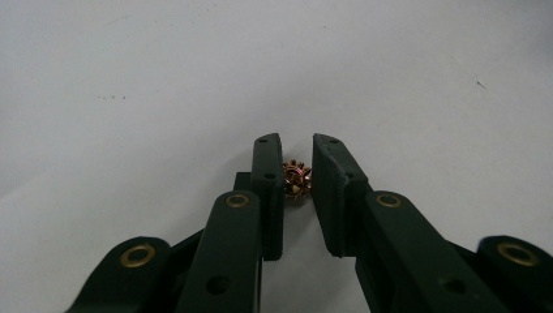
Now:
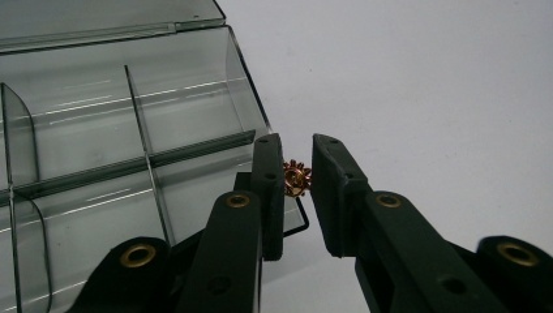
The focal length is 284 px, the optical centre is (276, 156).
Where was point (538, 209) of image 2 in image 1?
[388, 15]
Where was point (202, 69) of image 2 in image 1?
out of view
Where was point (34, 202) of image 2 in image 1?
out of view
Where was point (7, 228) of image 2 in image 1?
out of view
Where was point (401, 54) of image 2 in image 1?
out of view
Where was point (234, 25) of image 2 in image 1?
out of view
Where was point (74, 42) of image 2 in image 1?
out of view
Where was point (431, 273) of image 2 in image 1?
on the gripper
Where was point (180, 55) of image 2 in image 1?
out of view
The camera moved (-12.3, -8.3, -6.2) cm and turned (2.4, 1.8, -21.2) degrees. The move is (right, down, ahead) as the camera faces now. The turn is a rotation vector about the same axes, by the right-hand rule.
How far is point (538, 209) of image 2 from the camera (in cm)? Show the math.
Same point in image 1: (388, 15)
Lens distortion: small
Without the rotation = (388, 15) rotated by (-2.4, -1.8, 21.2) degrees = (416, 78)
Shift in y = 78 - 209 = -131 px
Pixels from centre = 78 - 156 = -78 px
Depth = (focal length * move down - pixels from centre * move ahead) / shift = (284 * (-8.3) - (-78) * (-6.2)) / (-131) = (-2357.2 - 483.6) / (-131) = -2840.8 / (-131) = 21.7 cm
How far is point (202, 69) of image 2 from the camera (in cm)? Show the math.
Same point in image 1: out of view, so can't triangulate
Depth by eye ~ 19.7 cm
